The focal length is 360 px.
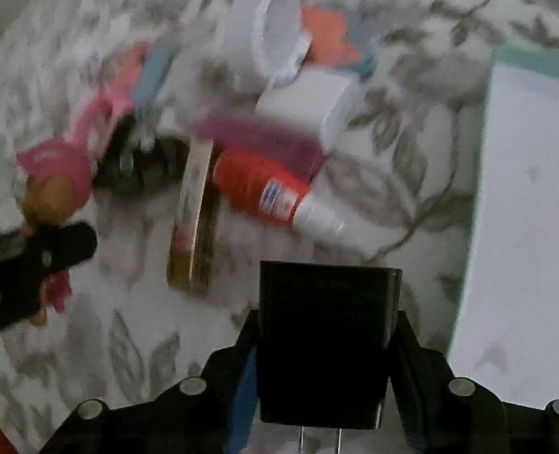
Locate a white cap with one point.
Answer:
(270, 38)

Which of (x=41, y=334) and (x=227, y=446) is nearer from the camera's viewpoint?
(x=227, y=446)

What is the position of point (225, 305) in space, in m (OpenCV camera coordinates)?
(-0.028, 0.041, 0.180)

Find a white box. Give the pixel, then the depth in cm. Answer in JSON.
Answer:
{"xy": [310, 103], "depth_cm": 17.5}

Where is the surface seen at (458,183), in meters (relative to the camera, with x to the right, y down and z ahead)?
(0.092, -0.023, 0.166)

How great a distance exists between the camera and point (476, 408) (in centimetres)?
6.2

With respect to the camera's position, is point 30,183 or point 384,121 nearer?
point 30,183

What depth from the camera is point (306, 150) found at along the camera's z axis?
18.5 centimetres

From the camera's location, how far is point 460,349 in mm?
139

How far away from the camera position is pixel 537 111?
0.160 meters

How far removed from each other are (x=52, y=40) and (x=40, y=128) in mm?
197

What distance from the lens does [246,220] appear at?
0.193 meters

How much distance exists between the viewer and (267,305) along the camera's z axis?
0.101m

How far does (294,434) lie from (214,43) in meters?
0.272

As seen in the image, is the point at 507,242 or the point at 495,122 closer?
the point at 507,242

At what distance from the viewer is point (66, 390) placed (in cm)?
19.1

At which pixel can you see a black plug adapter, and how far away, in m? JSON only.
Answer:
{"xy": [325, 339], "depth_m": 0.099}

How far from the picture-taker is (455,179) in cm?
16.8

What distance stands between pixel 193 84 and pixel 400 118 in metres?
0.149

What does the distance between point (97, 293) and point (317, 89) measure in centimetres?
18.1
